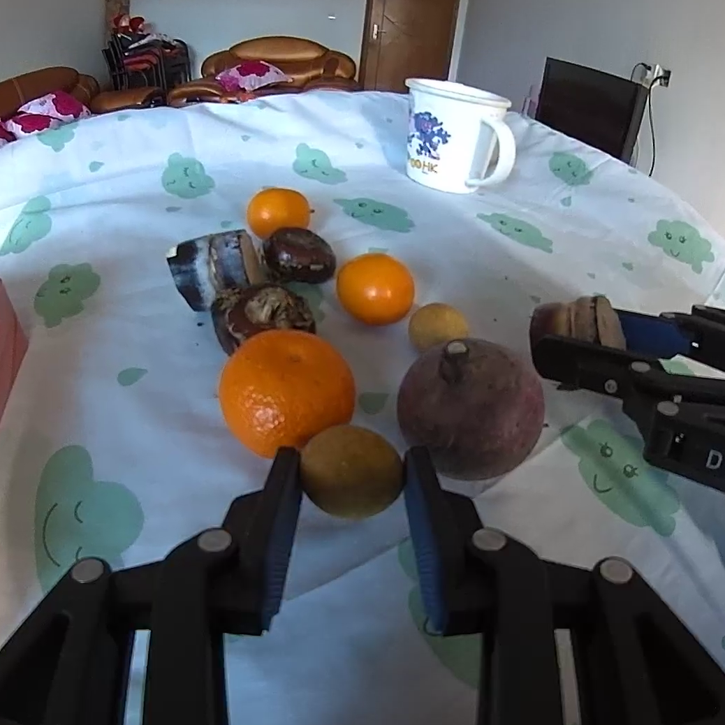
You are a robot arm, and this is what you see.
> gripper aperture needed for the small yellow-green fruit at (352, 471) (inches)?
To grasp the small yellow-green fruit at (352, 471), the gripper must open about 1.1 in.
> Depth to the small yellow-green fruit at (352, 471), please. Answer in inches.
From where the picture was taken, the small yellow-green fruit at (352, 471) is about 4.1 in away.
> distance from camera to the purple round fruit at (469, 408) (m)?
The purple round fruit at (469, 408) lies at roughly 0.123 m from the camera.
